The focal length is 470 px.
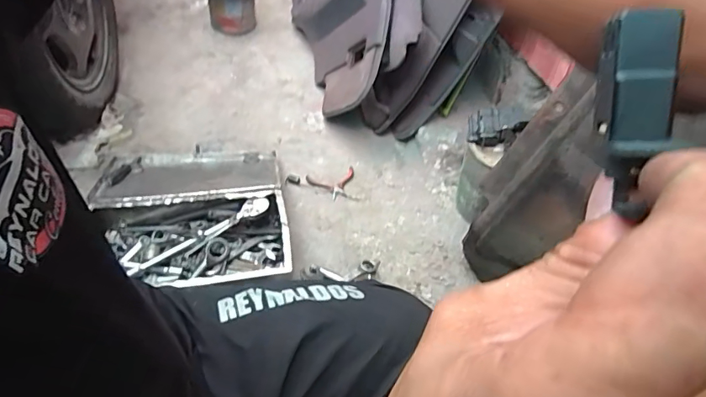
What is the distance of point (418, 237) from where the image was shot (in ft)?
3.50

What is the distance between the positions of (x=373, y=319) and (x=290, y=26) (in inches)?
58.47

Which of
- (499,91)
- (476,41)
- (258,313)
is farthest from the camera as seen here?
(499,91)

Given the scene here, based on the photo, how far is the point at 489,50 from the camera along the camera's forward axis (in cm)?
130.5

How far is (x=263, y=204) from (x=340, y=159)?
316 mm

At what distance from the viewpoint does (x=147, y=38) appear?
1.74 m

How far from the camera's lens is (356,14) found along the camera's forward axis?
4.072 feet

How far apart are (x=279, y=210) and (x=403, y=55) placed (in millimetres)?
453

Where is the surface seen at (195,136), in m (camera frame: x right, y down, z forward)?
(-0.455, -0.179, 1.352)

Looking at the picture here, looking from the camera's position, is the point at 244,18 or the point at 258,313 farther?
the point at 244,18

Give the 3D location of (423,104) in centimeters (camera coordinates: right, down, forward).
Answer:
(17.7, -23.9, 120.3)

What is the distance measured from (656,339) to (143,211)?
41.05 inches

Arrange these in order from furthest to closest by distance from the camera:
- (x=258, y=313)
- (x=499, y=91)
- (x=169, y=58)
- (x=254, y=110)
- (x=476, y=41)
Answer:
1. (x=169, y=58)
2. (x=254, y=110)
3. (x=499, y=91)
4. (x=476, y=41)
5. (x=258, y=313)

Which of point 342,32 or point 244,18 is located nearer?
point 342,32

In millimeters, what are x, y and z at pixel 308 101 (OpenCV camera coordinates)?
(-138, -295, 1429)

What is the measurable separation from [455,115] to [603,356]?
52.27 inches

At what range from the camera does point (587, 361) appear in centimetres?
7.7

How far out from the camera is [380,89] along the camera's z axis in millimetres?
1254

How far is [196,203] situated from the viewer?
100.0 cm

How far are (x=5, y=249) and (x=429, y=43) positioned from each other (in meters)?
1.10

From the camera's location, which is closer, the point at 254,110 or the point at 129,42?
the point at 254,110

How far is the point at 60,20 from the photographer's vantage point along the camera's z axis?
1.20 metres

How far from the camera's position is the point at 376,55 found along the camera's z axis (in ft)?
3.80
